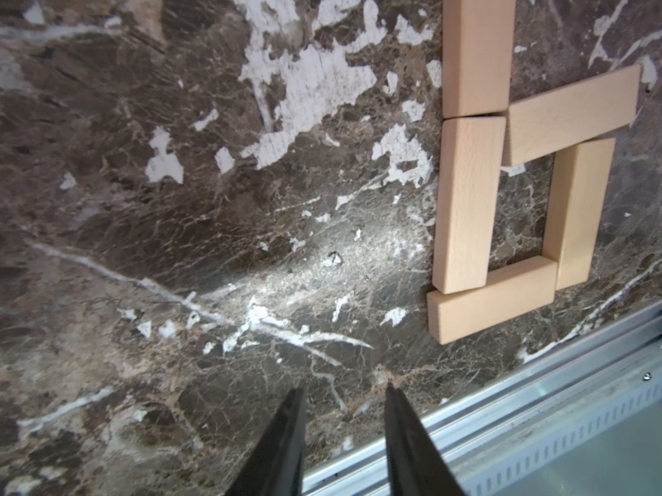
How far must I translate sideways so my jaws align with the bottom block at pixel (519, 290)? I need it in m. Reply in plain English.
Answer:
To be in line with the bottom block at pixel (519, 290), the fingertips should slide 0.112m right.
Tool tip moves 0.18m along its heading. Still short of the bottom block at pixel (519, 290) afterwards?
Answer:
No.
